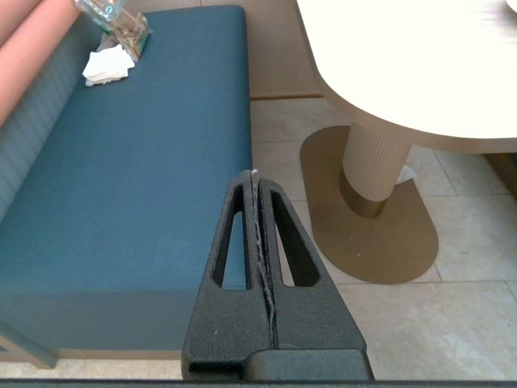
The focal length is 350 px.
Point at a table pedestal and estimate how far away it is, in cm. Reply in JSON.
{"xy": [373, 167], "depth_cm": 103.6}
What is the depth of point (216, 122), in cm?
85.1
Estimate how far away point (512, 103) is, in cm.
37.5
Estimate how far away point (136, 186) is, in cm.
73.5
